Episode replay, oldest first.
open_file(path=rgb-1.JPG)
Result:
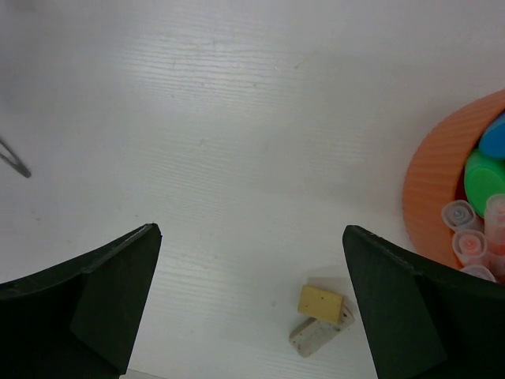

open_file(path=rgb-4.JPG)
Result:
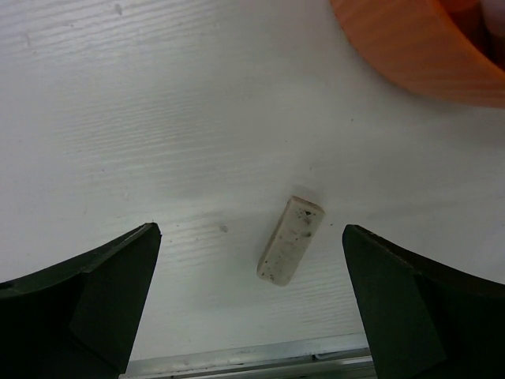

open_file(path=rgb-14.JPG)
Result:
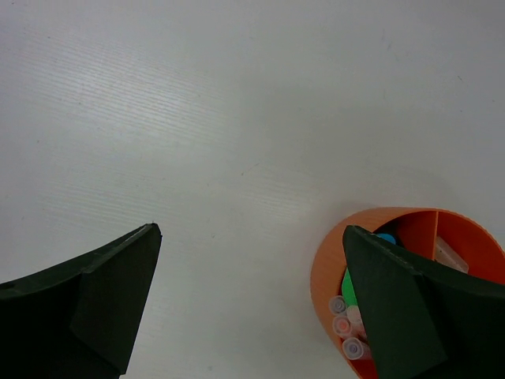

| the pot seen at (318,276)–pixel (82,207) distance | 9.2 inches |
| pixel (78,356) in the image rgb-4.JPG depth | 3.2 inches |
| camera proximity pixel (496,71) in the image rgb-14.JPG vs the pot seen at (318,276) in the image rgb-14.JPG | The pot seen at (318,276) in the image rgb-14.JPG |
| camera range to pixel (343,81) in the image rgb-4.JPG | 6.4 inches |
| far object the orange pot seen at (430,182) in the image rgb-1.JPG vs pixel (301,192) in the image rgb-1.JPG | Pixel (301,192) in the image rgb-1.JPG |
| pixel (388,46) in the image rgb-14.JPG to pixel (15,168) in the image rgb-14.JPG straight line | 15.8 inches |
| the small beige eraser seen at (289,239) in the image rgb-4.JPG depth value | 6.9 inches |
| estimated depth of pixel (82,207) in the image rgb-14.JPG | 11.8 inches |
